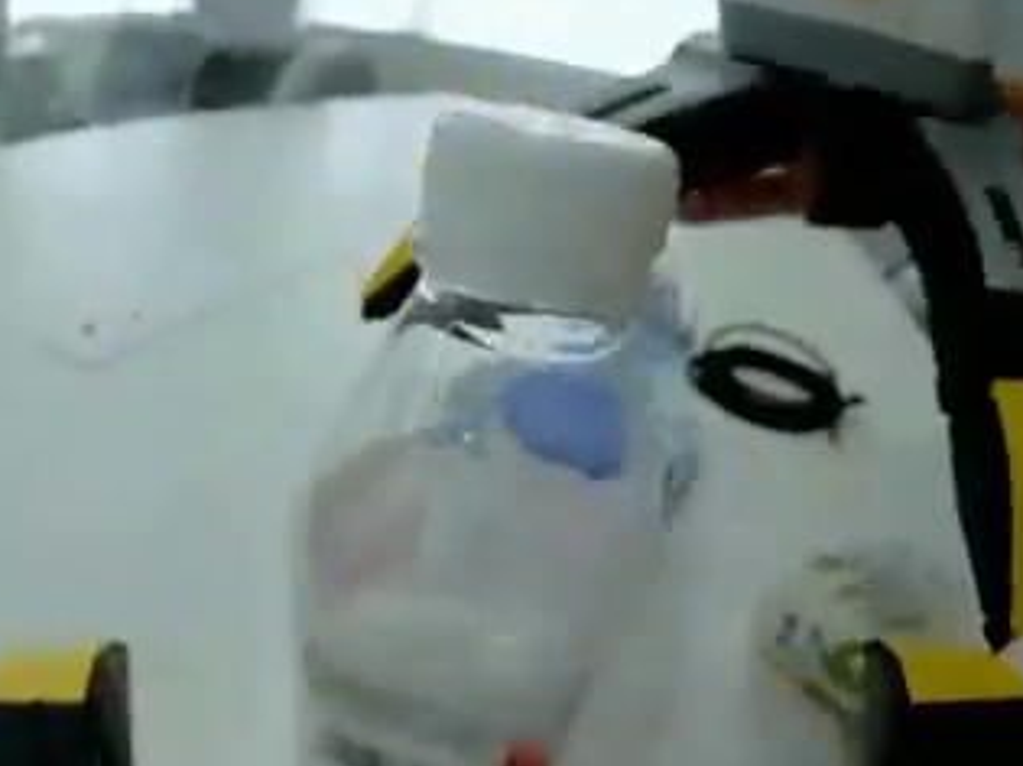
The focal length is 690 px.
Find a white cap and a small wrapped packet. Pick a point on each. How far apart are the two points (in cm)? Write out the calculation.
White cap: pixel (547, 189), depth ≈ 6.9 cm
Small wrapped packet: pixel (839, 637), depth ≈ 18.9 cm
Difference across the image ≈ 15.1 cm
Depth difference = 18.9 - 6.9 = 12.0 cm
Total distance = sqrt(difference across the image^2 + depth difference^2) = sqrt(15.1^2 + 12.0^2) = 19.3 cm
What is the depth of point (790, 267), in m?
0.82
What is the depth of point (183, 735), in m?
0.16
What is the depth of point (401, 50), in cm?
264.1
